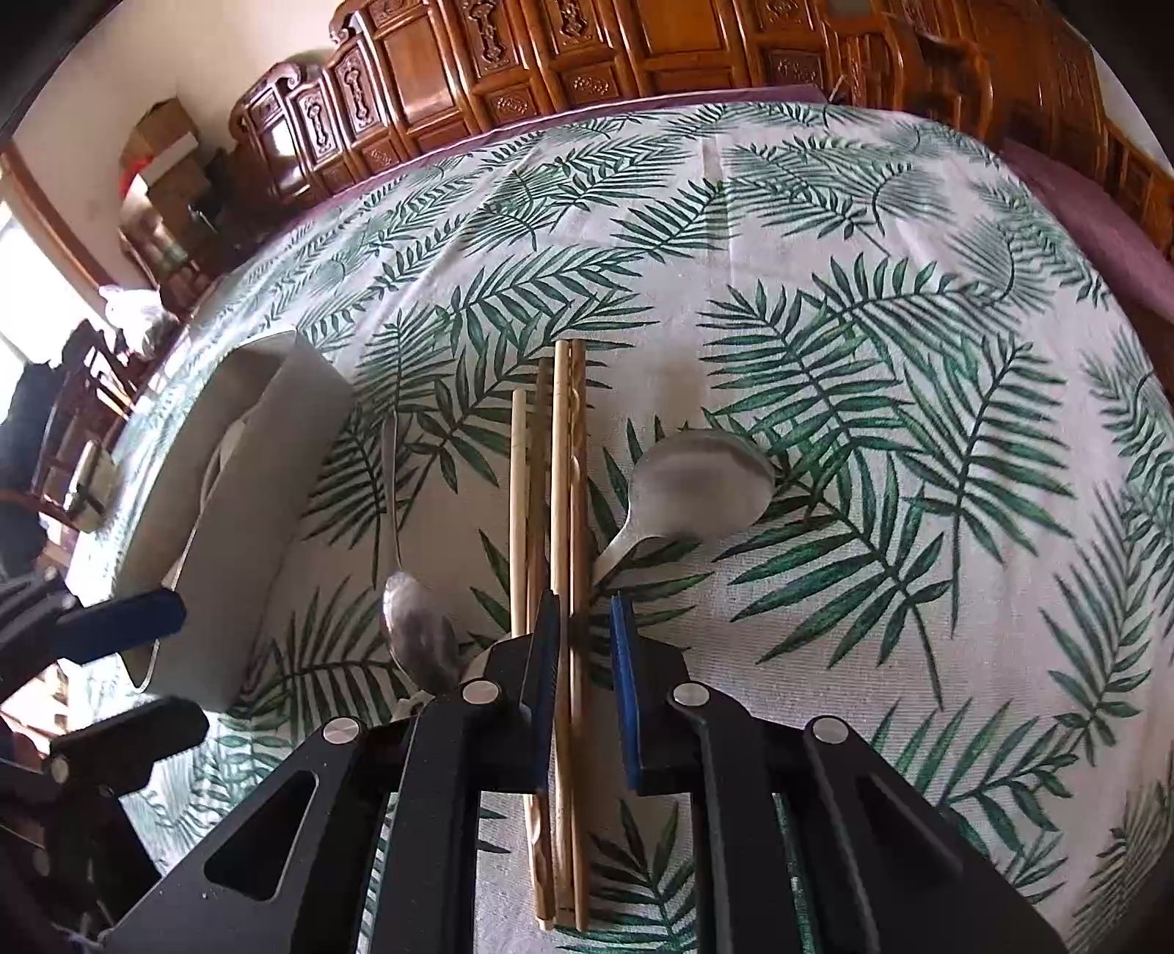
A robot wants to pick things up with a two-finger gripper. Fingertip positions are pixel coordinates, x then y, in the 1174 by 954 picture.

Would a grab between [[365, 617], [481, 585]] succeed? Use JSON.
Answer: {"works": true}

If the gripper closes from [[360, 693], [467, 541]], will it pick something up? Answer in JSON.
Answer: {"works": true}

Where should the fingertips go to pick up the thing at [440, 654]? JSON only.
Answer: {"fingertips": [[376, 639], [472, 627]]}

